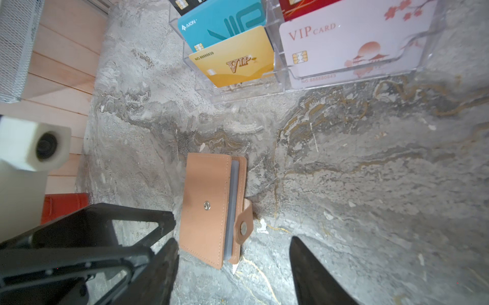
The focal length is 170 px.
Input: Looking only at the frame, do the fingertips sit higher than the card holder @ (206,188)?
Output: No.
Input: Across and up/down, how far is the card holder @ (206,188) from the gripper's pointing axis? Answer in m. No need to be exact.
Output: To center the card holder @ (206,188) on the tool axis, the gripper moves 0.03 metres left and 0.03 metres down.
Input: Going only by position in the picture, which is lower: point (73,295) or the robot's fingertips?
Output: Point (73,295) is lower in the picture.
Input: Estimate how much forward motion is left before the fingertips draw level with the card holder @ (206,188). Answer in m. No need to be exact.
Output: In the gripper's forward direction, the gap from the tips to the card holder @ (206,188) measures 0.09 metres.
